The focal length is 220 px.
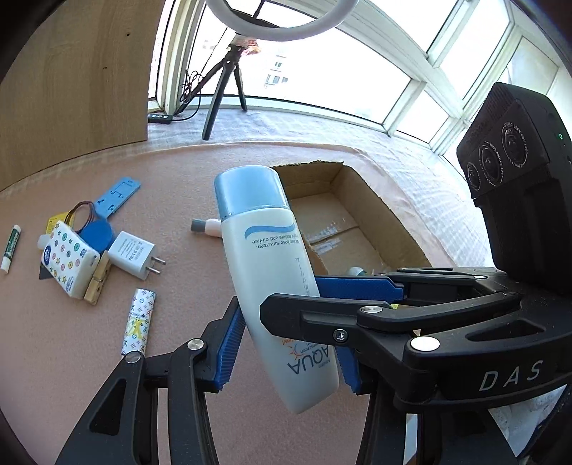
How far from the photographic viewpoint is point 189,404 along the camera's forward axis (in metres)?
0.05

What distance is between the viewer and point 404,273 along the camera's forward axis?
119 millimetres

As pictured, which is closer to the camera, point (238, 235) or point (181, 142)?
point (238, 235)

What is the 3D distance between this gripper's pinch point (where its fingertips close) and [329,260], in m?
0.17

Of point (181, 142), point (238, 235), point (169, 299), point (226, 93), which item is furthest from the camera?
point (226, 93)

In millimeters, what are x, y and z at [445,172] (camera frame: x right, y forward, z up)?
(948, 1013, 427)

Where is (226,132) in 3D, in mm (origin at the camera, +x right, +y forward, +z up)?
(-124, 395, 225)

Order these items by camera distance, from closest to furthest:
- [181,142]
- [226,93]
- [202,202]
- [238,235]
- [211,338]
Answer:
[211,338] < [238,235] < [202,202] < [181,142] < [226,93]

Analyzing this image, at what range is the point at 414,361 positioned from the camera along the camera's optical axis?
1.44 inches

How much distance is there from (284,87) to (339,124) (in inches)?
9.17

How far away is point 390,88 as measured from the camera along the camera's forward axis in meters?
0.68

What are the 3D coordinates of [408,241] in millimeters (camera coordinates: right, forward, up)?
(179, 289, 3)

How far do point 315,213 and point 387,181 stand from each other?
0.991 ft

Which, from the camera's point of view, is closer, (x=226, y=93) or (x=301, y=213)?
(x=301, y=213)

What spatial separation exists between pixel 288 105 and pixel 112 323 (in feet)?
2.17

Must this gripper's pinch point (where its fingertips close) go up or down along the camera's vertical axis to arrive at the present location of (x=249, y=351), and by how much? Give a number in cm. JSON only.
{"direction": "down", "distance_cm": 6.8}

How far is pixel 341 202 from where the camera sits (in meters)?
0.36

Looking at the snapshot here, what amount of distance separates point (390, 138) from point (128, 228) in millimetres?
1034

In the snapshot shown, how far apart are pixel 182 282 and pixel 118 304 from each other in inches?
2.97

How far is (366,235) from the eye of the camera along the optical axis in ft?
1.12

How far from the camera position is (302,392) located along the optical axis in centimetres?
9.8

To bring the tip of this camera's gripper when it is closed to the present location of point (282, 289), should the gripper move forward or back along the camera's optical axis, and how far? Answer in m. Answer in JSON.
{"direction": "back", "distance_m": 0.027}

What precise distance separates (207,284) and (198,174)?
176 millimetres

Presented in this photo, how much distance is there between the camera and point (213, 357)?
0.07 m

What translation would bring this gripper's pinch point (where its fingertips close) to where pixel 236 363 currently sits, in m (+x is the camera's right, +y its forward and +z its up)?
(-0.047, 0.050, -0.077)

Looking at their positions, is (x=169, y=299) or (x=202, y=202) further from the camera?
(x=202, y=202)

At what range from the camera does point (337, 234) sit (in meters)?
0.32
